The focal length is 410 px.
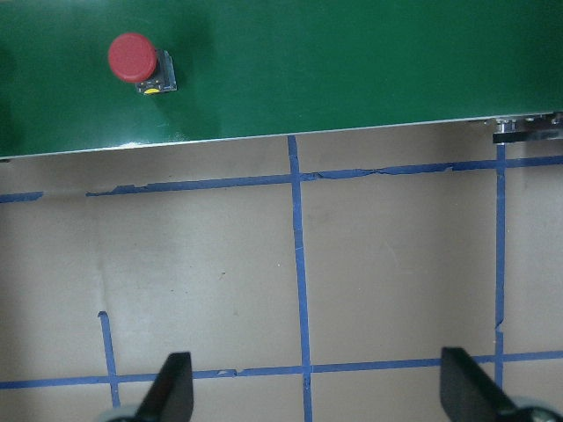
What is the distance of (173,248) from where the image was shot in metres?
0.496

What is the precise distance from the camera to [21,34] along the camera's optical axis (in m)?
0.394

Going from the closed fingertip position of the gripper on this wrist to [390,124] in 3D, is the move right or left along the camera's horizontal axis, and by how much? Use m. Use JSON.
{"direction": "right", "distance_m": 0.091}

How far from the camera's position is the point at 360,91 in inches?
15.46

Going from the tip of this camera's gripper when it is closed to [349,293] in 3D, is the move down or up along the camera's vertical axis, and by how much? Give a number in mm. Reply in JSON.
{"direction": "down", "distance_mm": 43}

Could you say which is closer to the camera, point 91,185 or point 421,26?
point 421,26

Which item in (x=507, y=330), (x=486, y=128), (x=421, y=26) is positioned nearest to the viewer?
(x=421, y=26)

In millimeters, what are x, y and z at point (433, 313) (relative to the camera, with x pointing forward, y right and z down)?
(502, 184, 126)

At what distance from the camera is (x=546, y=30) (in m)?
0.383

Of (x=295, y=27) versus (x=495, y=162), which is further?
(x=495, y=162)

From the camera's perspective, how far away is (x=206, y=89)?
39.6 centimetres

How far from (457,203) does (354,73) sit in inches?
8.11

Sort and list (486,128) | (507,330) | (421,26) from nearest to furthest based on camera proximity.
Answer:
(421,26) → (486,128) → (507,330)

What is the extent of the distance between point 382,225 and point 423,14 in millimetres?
228

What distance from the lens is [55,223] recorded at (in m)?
0.494

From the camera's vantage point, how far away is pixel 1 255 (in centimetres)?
50.0

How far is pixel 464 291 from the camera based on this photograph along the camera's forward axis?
0.497 meters

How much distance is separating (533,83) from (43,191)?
1.784ft

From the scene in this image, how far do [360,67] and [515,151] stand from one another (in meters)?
0.222

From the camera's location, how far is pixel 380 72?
39.0 centimetres

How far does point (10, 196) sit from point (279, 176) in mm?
324

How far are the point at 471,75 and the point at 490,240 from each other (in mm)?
204

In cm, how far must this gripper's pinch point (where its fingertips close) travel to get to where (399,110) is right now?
29.7

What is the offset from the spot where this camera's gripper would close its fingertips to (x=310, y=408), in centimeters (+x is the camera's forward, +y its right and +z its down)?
(36.2, 2.4, 19.5)

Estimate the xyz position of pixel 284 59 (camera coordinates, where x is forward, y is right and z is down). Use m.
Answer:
(0.391, 0.001, -0.145)

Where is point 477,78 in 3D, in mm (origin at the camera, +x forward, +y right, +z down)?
(389, 185, -126)
